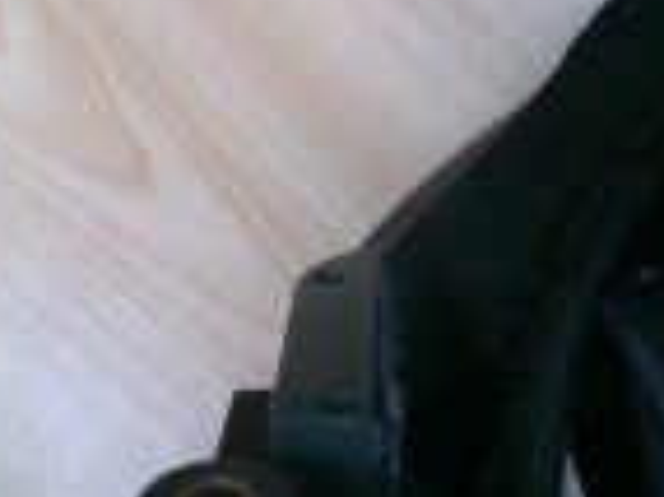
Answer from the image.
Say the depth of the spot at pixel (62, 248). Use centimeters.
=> The depth is 18.4 cm.
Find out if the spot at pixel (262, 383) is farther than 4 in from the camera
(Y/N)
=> Y
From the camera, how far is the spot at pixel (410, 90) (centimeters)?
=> About 18.2 cm from the camera.
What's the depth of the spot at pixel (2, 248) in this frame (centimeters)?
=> I'd say 18.5 cm.
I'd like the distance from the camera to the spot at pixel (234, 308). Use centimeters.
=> I'd estimate 18.2 cm.
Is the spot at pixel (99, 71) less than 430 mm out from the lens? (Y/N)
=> Y
